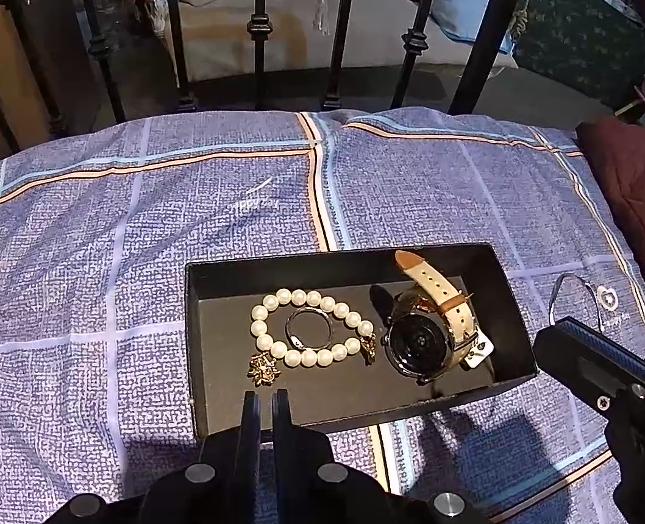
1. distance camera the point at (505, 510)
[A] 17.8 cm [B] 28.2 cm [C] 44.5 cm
A
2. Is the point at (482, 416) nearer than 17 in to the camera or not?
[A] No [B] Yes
B
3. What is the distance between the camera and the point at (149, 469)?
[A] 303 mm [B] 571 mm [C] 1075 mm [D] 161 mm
D
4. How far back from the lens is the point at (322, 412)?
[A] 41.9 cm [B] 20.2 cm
B
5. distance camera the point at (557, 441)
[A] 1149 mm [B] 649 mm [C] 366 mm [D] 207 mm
D
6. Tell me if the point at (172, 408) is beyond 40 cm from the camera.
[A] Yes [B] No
B
